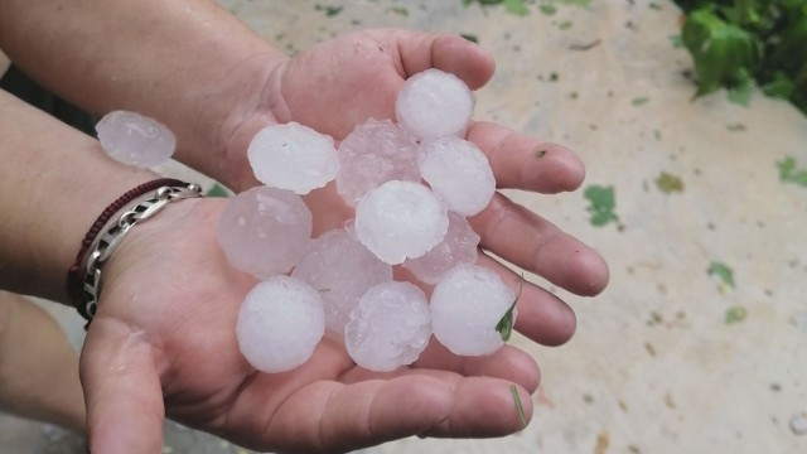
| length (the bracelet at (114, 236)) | 64 mm |
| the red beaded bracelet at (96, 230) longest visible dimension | 63 mm |
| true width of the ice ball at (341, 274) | 45 mm |
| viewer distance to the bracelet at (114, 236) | 551 mm |
